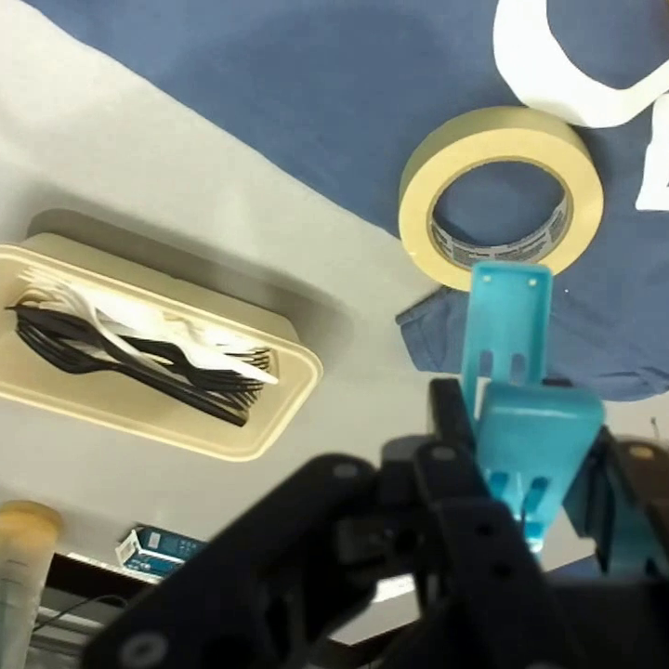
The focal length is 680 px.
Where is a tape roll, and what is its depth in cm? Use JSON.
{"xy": [416, 199], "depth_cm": 38.0}
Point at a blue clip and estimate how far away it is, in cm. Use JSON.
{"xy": [539, 428], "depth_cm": 13.9}
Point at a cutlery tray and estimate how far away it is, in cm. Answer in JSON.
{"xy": [141, 408], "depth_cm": 52.5}
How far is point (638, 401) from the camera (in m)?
0.566
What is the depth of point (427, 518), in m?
0.108
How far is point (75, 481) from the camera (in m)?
0.681
